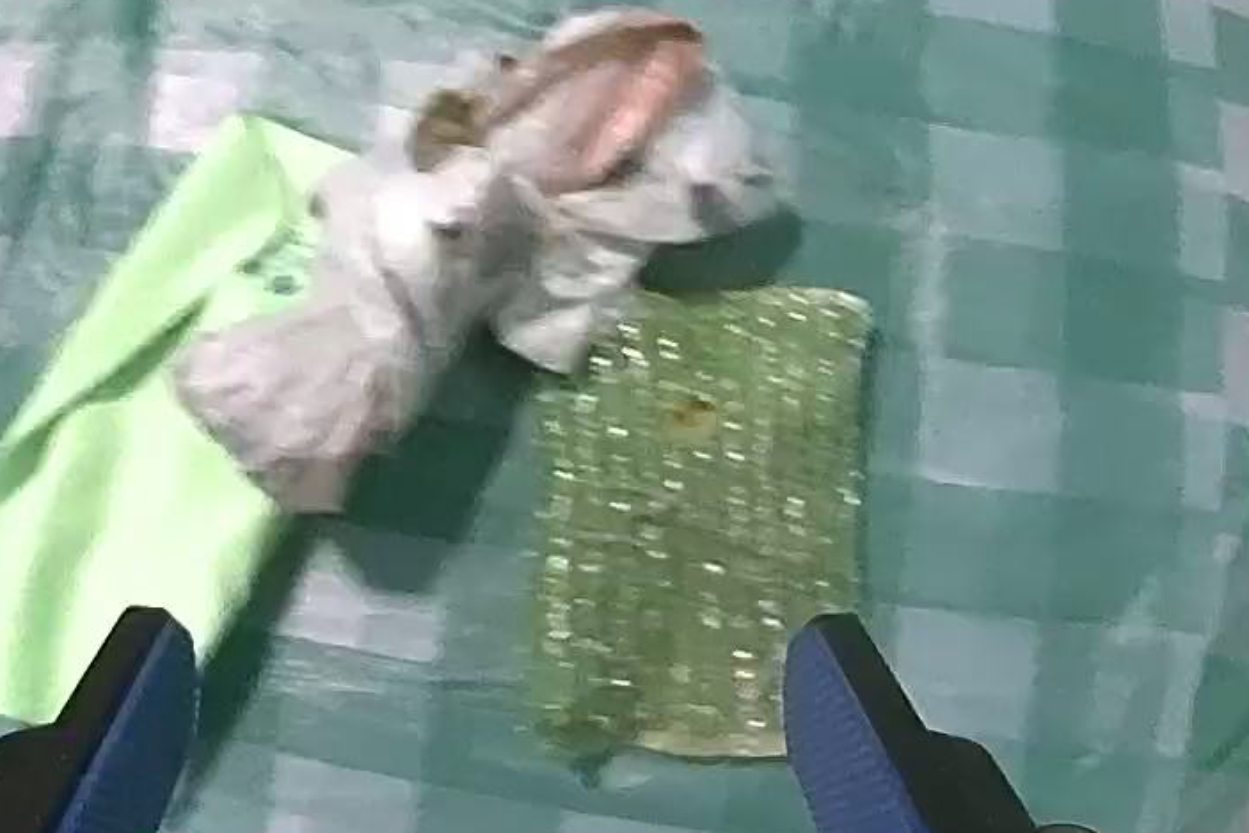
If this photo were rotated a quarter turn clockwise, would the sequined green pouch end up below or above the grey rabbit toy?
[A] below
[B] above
[A]
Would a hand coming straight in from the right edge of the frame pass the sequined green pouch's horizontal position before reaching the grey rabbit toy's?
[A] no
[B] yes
[B]
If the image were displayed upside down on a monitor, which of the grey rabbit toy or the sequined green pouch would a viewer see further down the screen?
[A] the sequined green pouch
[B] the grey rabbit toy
[B]
